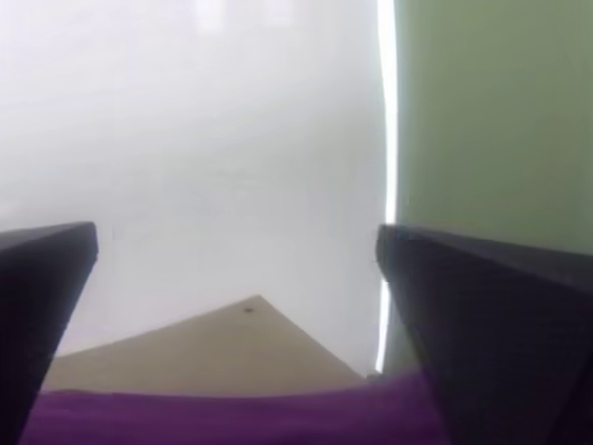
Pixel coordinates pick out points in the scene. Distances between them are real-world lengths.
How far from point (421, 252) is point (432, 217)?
0.589 metres

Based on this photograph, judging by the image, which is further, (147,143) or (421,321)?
(147,143)

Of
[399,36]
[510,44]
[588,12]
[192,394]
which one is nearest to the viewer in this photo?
[192,394]

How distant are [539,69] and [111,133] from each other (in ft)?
1.543

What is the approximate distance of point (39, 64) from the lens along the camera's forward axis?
359mm

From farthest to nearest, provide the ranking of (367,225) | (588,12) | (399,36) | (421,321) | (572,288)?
(367,225) → (399,36) → (588,12) → (421,321) → (572,288)

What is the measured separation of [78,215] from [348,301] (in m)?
0.436

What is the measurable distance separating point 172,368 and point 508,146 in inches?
17.33

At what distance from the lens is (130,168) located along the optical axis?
44.7 centimetres

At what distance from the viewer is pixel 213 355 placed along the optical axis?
14.04 inches

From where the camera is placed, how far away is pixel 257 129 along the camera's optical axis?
52.0 cm

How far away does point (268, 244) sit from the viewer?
22.96 inches

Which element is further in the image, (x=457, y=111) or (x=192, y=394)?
(x=457, y=111)

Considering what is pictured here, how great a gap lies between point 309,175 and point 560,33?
13.99 inches

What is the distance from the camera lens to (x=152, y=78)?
43.0 cm

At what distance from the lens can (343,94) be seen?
22.85 inches

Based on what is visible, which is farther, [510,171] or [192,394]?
[510,171]

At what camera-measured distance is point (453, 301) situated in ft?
0.265

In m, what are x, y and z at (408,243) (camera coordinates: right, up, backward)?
(0.024, -0.005, -0.096)

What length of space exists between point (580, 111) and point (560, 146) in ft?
0.156

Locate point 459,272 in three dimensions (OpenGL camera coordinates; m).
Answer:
(0.029, -0.010, -0.078)

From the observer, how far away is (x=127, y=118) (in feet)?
1.405

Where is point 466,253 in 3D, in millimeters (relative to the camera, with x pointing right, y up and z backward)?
(30, -6, -76)
